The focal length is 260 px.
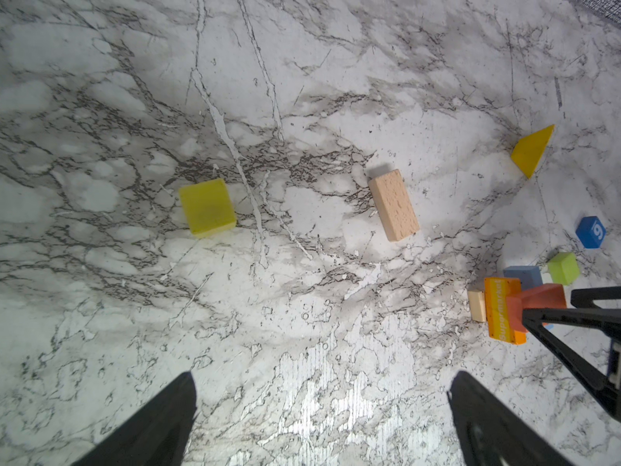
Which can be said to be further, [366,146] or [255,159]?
[366,146]

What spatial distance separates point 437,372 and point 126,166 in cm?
32.0

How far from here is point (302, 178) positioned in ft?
0.762

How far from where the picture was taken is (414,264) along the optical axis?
259 millimetres

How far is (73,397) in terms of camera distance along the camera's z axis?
17.1 cm

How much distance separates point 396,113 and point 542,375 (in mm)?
339

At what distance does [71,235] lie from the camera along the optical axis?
18.0 cm

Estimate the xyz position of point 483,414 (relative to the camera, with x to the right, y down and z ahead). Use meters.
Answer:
(0.050, 0.049, 0.072)

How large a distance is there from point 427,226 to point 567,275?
20.7 cm

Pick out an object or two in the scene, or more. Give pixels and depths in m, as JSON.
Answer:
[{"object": "bare wood bar", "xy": [393, 205], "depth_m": 0.241}, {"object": "blue numbered cube", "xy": [591, 232], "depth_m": 0.332}, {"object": "yellow block", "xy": [208, 207], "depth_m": 0.178}, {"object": "yellow wedge", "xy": [533, 149], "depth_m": 0.292}]

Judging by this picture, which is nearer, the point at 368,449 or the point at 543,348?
the point at 368,449

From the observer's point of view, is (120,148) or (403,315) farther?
(403,315)

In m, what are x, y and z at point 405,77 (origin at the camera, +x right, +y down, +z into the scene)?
(0.103, -0.155, 0.278)

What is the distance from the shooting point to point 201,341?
0.196 metres

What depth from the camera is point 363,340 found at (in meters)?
0.234

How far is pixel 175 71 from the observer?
0.686 ft

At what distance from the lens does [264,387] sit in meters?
0.205

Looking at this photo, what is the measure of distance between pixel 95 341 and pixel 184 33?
222 mm
